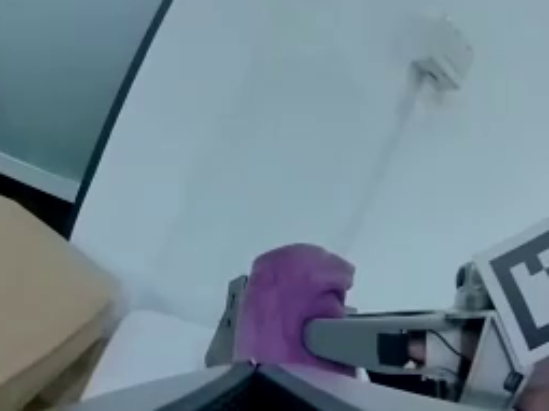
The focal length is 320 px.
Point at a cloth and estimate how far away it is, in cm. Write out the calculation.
Position in the image: (293, 298)
Edges: (242, 298), (345, 311)
Size in pixels = √((345 − 242)² + (311 − 298)²) = 104 px
Physical size ≈ 8.0 cm
Depth = focal length × physical size / size in pixels = 320 × 8.0 / 104 = 24.6 cm
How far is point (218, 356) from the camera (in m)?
0.301
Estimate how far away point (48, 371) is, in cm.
19.3
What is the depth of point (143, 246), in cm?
35.5
